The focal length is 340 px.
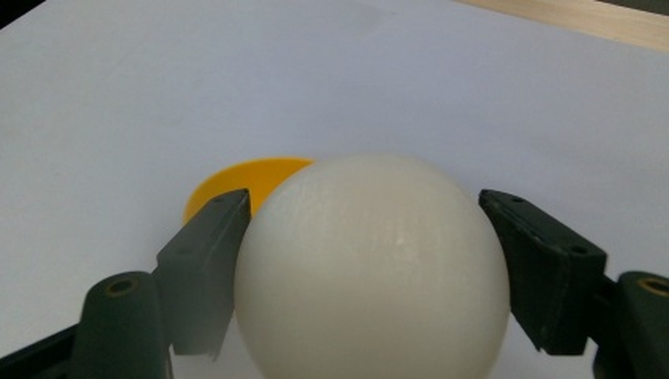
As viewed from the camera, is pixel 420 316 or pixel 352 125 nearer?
pixel 420 316

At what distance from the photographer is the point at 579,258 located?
6.5 cm

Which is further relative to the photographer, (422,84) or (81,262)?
(422,84)

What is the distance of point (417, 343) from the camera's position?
6.3 cm

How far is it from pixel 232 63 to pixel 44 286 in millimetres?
194

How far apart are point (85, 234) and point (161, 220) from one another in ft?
0.159

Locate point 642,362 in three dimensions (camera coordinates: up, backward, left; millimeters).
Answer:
(-26, -51, -46)

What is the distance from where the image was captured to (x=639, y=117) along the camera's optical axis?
215 millimetres

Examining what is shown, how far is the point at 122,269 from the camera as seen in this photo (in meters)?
0.197

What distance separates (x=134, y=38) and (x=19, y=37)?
0.119m

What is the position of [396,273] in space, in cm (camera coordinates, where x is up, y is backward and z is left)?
(-1.6, -6.5, -1.2)

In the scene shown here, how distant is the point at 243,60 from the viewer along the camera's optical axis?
27.2 cm

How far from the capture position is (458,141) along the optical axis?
0.218 meters

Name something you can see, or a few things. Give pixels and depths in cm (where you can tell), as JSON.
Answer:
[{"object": "white egg", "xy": [371, 269], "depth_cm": 6.5}, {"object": "white table", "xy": [119, 95], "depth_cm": 26.8}, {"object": "orange egg cup", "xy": [237, 182]}]

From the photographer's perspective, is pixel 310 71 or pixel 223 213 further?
pixel 310 71

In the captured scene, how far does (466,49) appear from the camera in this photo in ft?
0.835

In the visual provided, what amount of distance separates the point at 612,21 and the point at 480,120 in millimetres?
168

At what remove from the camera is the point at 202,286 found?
0.066 meters
